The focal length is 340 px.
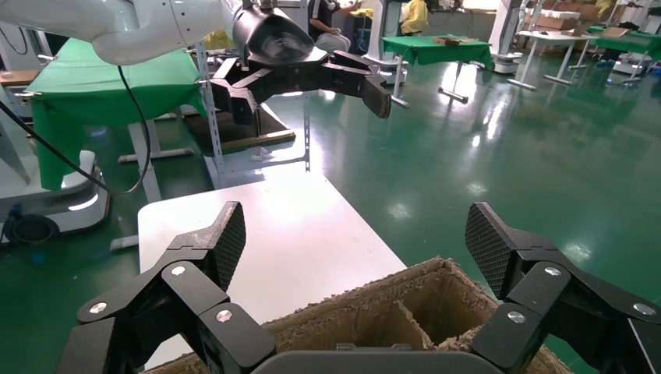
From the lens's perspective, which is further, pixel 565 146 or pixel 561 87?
pixel 561 87

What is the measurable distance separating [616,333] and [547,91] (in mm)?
5289

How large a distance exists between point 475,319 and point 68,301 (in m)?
1.683

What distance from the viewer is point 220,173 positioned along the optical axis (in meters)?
1.701

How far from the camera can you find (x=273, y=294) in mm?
758

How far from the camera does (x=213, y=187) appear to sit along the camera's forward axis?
209.0cm

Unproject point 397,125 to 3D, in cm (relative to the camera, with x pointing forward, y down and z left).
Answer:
(327.3, -63.3, -62.4)

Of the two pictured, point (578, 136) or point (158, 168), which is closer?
point (158, 168)

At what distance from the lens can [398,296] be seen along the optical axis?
44.0 centimetres

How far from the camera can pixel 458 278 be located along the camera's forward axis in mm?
446

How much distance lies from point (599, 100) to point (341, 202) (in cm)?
468.9

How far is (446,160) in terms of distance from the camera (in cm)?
271.6

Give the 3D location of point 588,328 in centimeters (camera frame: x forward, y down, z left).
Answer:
(9.2, 3.8, -7.0)

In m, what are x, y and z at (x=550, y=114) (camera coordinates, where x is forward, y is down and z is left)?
(3.701, -0.842, -2.387)

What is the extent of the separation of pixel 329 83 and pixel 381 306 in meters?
0.280

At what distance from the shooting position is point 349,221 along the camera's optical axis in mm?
980

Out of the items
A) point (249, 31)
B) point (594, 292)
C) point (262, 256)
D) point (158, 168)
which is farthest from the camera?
point (158, 168)

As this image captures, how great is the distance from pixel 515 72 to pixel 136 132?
559.7cm

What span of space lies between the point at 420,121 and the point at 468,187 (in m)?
1.180

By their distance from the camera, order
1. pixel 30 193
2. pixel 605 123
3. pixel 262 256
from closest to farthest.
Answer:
pixel 262 256 → pixel 30 193 → pixel 605 123

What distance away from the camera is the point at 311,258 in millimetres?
854

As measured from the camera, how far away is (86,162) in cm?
184.3
